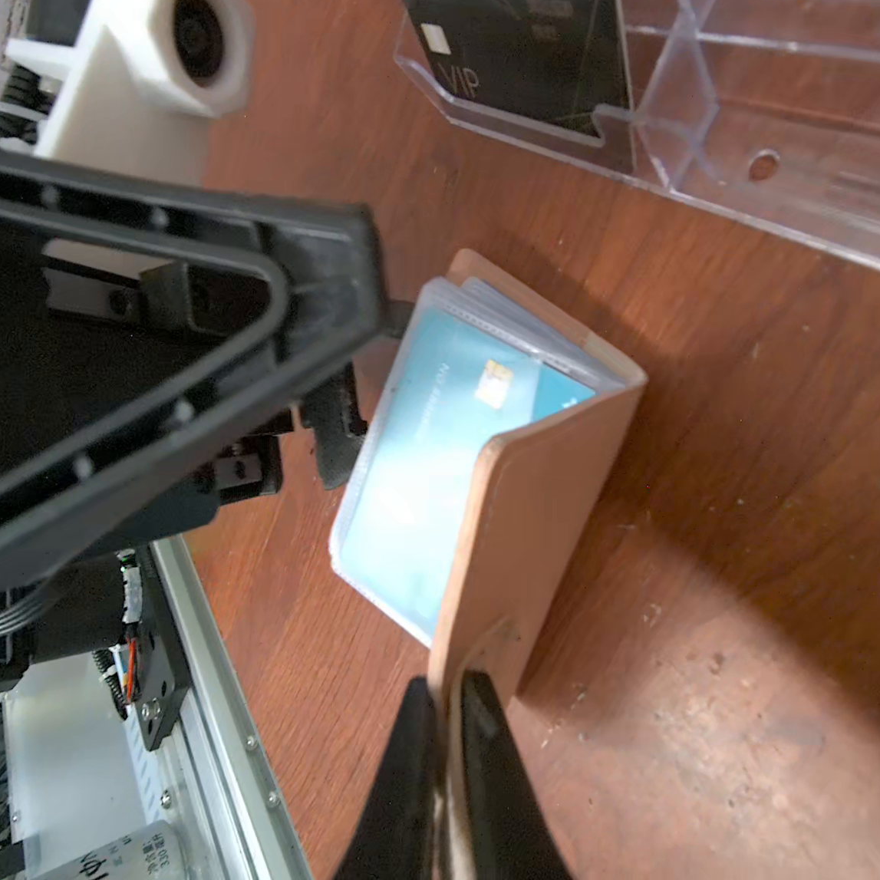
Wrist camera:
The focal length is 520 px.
gripper aim correction toward the teal credit card at pixel (475, 389) (cm; positive means right and down): [0.9, -2.8]
jaw tip to the black plastic VIP card at pixel (515, 24) distance (cm): 15.3
axial distance tip to the teal credit card at pixel (475, 389) (cm): 6.7
